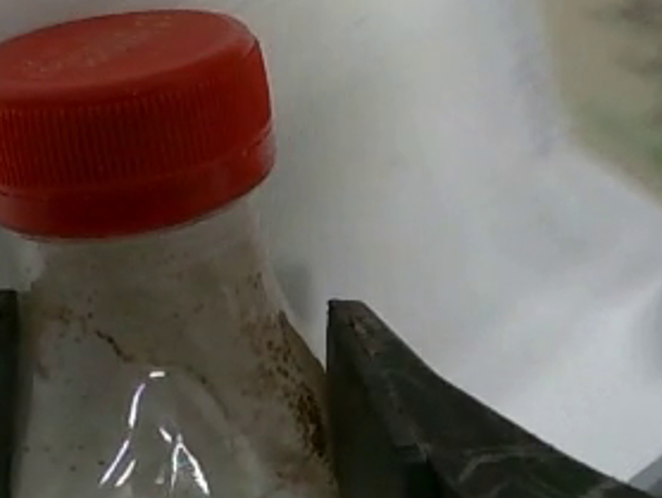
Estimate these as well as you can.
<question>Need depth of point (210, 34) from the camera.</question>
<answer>4.7 inches</answer>
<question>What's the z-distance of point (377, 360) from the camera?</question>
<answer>4.5 inches</answer>
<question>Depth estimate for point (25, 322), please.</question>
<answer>5.0 inches</answer>
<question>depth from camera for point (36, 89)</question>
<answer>4.2 inches</answer>
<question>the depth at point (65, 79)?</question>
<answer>4.3 inches</answer>
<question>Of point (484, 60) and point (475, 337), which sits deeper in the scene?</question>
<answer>point (475, 337)</answer>
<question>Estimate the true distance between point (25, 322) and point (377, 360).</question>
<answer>2.0 inches</answer>
